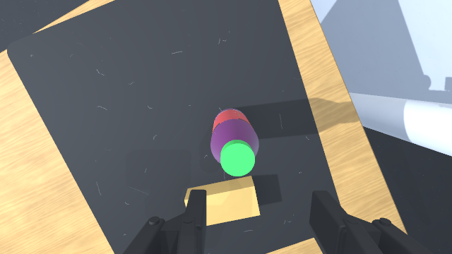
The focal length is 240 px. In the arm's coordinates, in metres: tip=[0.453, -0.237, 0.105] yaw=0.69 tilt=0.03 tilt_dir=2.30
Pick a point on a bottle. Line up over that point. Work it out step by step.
Bottle: at (236, 149)
Going straight down, the gripper lands at: (246, 167)
Offset right in the picture ≈ -0.009 m
Offset up in the picture ≈ 0.015 m
Picture right, in the arm's axes = (cos(yaw), sin(yaw)) = (cos(0.69), sin(0.69)) = (0.771, 0.637)
Picture up, in the arm's axes = (-sin(yaw), cos(yaw)) = (-0.637, 0.771)
Move = offset right × picture right + offset up × picture up = -0.009 × (0.771, 0.637) + 0.015 × (-0.637, 0.771) = (-0.016, 0.006) m
New position = tip + move = (0.453, -0.237) + (-0.016, 0.006) = (0.437, -0.231) m
Length of the move = √((-0.016)² + 0.006²) = 0.017 m
Lined up to begin with (within 0.02 m)? 0.017 < 0.02, so yes
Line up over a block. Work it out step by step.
Block: at (229, 200)
Going straight down, the gripper lands at: (246, 167)
Offset right in the picture ≈ -0.009 m
Offset up in the picture ≈ -0.097 m
Picture right, in the arm's axes = (cos(yaw), sin(yaw)) = (cos(0.69), sin(0.69)) = (0.771, 0.637)
Picture up, in the arm's axes = (-sin(yaw), cos(yaw)) = (-0.637, 0.771)
Move = offset right × picture right + offset up × picture up = -0.009 × (0.771, 0.637) + (-0.097) × (-0.637, 0.771) = (0.055, -0.081) m
New position = tip + move = (0.453, -0.237) + (0.055, -0.081) = (0.508, -0.318) m
Length of the move = √(0.055² + (-0.081)²) = 0.098 m
Lined up to begin with (within 0.02 m)? 0.098 ≥ 0.02, so no
